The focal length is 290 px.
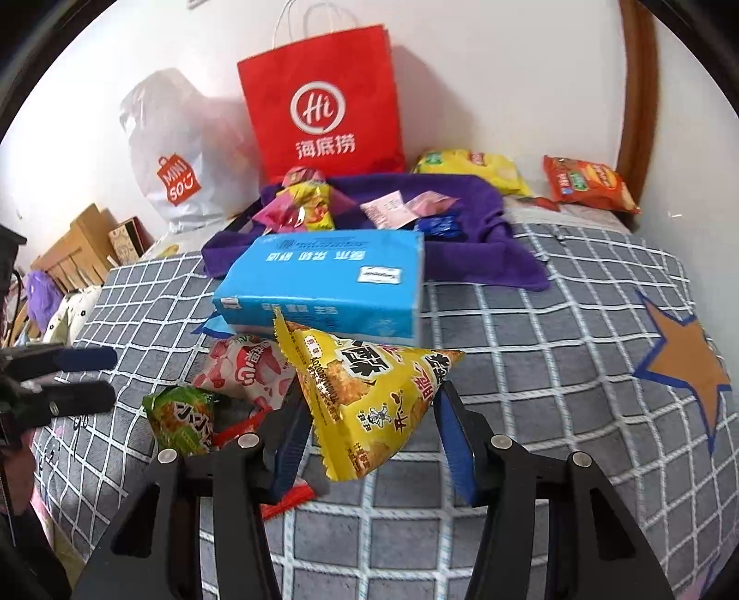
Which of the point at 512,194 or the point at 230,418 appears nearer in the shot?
the point at 230,418

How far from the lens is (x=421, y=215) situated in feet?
1.043

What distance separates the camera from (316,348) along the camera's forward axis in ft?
0.332

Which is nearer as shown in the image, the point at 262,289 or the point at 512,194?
the point at 262,289

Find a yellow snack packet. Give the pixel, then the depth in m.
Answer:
(374, 397), 0.087 m

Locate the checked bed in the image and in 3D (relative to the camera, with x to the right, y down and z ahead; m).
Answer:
(554, 369), at (0.131, 0.040, 0.175)

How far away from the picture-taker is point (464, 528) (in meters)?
0.113

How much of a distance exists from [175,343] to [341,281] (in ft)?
0.650

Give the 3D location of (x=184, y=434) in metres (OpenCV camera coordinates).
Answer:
(-0.113, 0.071, 0.130)

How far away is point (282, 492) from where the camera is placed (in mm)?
67

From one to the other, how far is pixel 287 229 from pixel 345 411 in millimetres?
267

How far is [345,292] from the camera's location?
0.175 meters

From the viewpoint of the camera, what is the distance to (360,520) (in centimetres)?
12.2

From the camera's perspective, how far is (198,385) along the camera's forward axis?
17.4 cm

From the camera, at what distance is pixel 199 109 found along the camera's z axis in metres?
0.306

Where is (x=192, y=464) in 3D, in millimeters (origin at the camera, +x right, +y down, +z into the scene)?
(-55, 45, 64)

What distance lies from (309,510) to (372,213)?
315 mm

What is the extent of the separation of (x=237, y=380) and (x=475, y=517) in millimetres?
170

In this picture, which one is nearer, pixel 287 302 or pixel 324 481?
pixel 324 481
